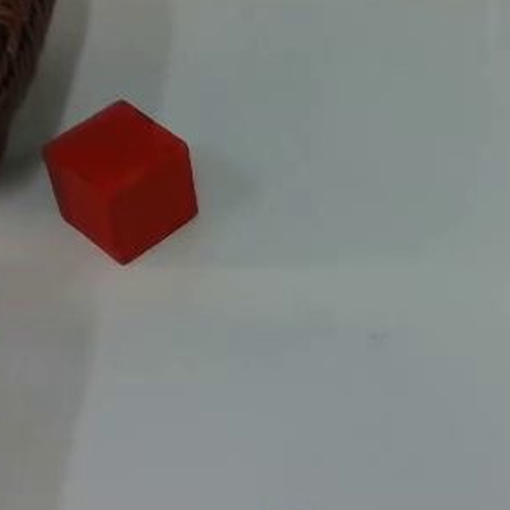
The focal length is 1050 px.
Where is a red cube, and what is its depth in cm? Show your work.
Position in the image: (120, 179)
Edge pixels: (84, 121), (164, 239)
Span in pixels = sqrt((164 - 84)^2 + (239 - 121)^2) = 143 px
True span ≈ 6.7 cm
Distance from the camera = focal length * true span / span in pixels = 1050 * 6.7 / 143 = 49.2 cm
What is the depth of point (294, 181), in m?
0.554
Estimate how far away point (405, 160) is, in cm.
56.4
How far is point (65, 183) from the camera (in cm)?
50.6
